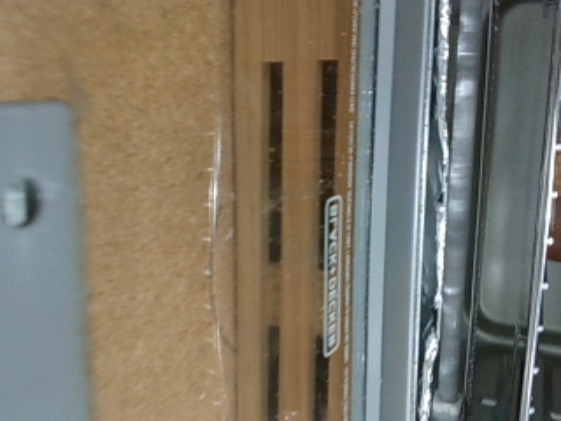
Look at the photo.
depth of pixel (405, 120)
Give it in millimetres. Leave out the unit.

214

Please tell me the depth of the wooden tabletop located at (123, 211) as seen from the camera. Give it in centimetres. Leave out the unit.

18.1

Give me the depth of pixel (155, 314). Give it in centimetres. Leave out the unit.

20.2

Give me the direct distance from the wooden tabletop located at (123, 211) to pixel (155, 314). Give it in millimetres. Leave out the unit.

45

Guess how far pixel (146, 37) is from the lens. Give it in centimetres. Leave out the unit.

18.4

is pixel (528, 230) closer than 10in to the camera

no

